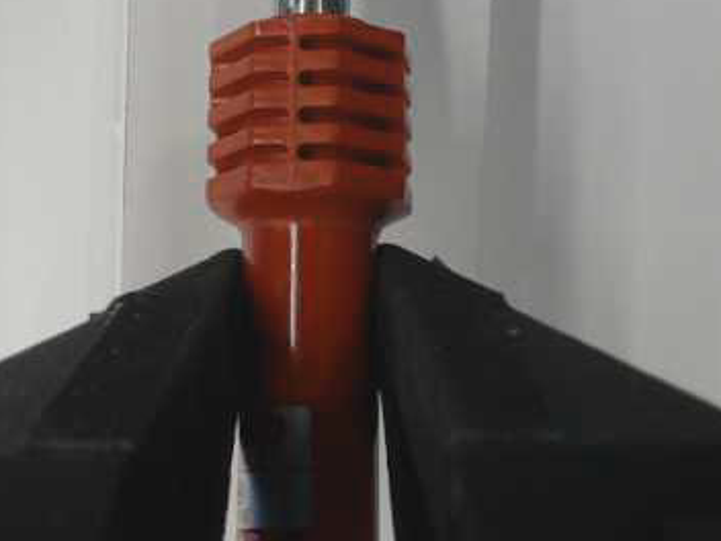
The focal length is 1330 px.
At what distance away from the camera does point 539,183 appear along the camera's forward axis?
0.223m

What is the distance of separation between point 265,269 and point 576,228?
0.088 m

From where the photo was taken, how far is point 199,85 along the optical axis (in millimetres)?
201

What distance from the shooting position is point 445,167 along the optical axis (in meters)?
0.218

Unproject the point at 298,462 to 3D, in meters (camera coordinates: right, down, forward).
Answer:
(-0.007, 0.021, 0.146)

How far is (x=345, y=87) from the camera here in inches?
5.95

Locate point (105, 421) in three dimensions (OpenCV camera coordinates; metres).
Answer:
(-0.017, 0.010, 0.088)

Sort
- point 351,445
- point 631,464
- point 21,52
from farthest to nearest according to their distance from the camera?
point 21,52 > point 351,445 > point 631,464

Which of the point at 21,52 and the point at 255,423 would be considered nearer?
the point at 255,423

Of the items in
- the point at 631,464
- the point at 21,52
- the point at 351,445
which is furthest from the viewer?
the point at 21,52

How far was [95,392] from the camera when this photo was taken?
95 mm

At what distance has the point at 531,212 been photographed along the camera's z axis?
0.223 metres

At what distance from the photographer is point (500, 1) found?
221mm

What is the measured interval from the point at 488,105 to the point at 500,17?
0.015 metres

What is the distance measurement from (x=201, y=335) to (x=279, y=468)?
3.5 centimetres

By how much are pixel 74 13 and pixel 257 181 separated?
0.257 ft

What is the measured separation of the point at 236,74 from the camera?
0.153m

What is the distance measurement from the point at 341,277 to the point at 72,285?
0.078m

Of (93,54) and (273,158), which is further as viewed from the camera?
(93,54)

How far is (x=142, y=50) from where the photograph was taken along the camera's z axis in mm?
199

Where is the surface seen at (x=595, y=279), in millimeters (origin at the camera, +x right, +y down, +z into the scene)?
(39, 2, 225)

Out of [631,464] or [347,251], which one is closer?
[631,464]

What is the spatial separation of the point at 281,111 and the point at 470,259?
7.8 centimetres
